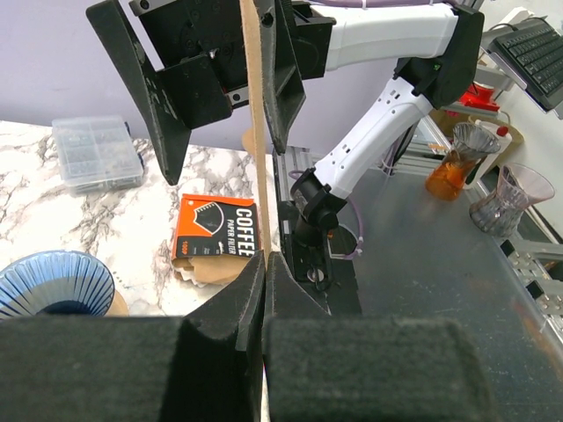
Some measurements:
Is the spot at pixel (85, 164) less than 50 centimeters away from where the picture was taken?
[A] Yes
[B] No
[B] No
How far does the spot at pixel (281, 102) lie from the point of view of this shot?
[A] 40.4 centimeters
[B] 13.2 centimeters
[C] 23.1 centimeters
[C] 23.1 centimeters
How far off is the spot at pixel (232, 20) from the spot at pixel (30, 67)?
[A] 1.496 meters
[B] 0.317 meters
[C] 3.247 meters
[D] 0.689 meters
[D] 0.689 meters
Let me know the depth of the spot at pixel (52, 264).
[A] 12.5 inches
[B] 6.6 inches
[A] 12.5 inches
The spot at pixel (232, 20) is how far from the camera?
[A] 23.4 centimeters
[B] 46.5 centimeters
[A] 23.4 centimeters
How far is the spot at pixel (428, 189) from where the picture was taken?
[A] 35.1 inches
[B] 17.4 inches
[A] 35.1 inches
